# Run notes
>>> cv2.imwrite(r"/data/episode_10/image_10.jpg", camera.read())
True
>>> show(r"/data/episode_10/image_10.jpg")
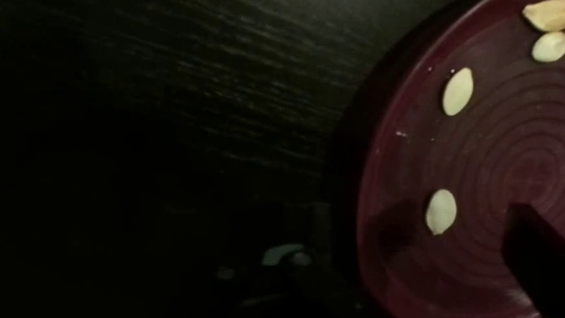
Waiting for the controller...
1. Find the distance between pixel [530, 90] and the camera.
18.8 cm
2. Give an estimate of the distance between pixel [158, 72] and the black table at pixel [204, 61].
1.5 cm
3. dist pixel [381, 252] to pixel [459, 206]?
4.0 cm
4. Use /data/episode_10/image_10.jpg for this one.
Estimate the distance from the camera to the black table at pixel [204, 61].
16.0 cm
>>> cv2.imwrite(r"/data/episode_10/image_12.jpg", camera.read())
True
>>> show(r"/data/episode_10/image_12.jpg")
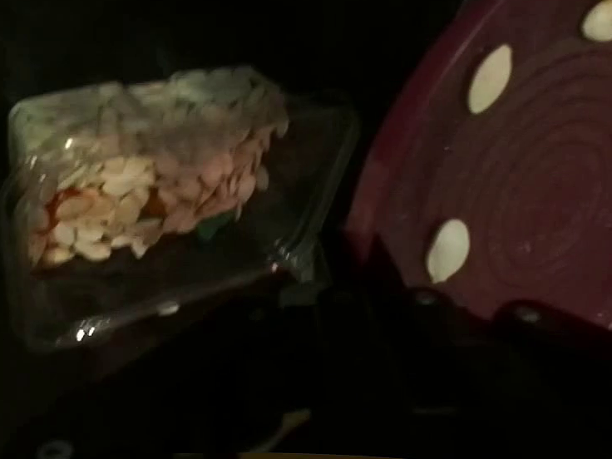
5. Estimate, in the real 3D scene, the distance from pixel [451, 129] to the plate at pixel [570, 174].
4.8 cm
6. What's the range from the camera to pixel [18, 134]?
26.0 cm
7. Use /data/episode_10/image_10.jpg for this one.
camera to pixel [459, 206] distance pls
19.7 cm
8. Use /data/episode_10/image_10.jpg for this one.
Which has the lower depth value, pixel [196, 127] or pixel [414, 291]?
pixel [196, 127]
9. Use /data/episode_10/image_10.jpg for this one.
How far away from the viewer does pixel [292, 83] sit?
16.9 cm
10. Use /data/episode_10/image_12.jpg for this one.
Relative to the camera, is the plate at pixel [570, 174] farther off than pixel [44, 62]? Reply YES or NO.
NO
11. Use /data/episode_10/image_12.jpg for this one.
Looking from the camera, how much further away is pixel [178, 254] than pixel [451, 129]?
19.5 cm
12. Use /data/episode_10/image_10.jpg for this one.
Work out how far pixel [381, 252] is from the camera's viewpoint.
18.9 cm
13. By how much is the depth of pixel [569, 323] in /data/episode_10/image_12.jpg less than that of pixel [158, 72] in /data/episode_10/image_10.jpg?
3.3 cm
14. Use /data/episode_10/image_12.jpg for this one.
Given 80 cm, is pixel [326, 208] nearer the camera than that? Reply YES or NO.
YES
